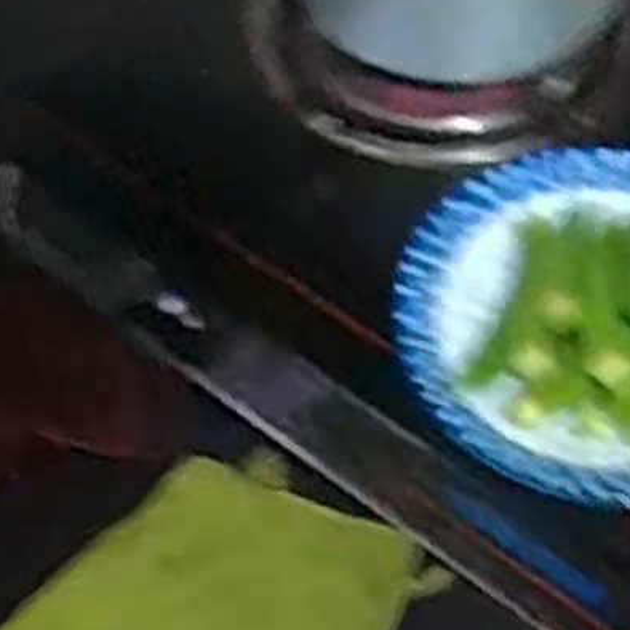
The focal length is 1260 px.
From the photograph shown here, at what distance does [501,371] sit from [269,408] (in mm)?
130

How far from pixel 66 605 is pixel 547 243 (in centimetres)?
26.8

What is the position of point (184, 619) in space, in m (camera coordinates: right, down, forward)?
(-0.057, 0.134, 0.574)

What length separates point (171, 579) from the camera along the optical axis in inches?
22.95

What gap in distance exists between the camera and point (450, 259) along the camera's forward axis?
563 mm

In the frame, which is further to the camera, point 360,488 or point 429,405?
point 360,488

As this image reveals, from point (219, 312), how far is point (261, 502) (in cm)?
9.4

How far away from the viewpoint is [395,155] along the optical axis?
63.0 cm

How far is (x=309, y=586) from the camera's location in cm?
57.6

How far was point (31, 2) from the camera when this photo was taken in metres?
0.90

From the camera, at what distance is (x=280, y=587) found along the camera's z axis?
1.892ft

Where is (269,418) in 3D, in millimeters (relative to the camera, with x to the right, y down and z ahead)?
(-21, 48, 601)

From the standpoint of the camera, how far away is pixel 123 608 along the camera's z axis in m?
0.58

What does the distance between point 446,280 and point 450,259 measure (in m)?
0.02

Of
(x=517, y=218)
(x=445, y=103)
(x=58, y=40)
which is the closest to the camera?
(x=517, y=218)

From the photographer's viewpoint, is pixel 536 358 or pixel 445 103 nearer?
pixel 536 358

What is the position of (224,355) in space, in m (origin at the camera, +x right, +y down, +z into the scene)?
(-0.043, 0.019, 0.618)

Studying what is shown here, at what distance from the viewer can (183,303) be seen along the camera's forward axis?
0.63 m

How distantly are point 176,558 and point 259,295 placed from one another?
127 millimetres

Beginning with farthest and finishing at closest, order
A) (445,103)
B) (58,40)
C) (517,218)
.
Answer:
(58,40)
(445,103)
(517,218)

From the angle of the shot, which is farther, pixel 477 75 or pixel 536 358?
pixel 477 75

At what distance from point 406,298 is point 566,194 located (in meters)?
0.09

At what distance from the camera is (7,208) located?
697 mm
